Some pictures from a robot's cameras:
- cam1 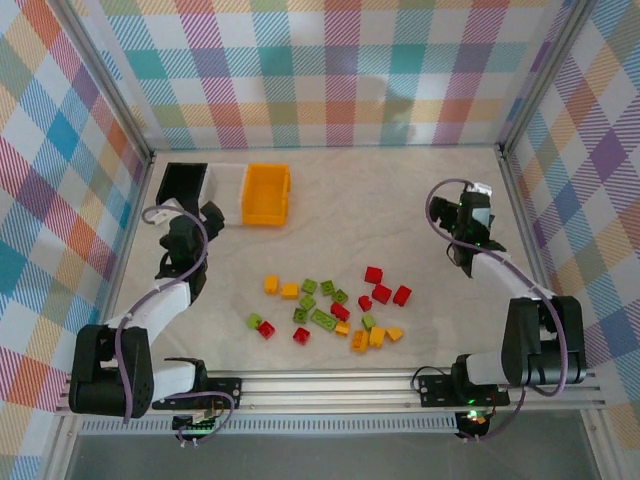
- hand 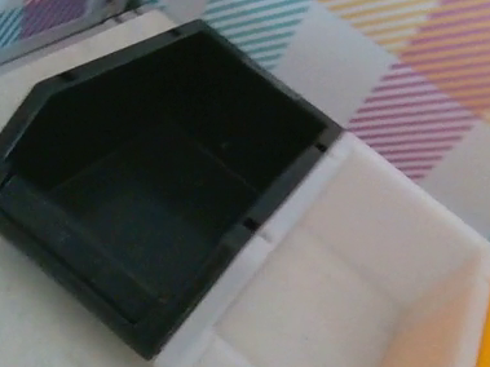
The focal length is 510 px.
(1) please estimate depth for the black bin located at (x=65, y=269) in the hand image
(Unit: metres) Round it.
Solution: Around 0.24 metres.
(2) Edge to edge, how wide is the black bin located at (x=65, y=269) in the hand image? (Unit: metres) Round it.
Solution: Around 0.12 metres.
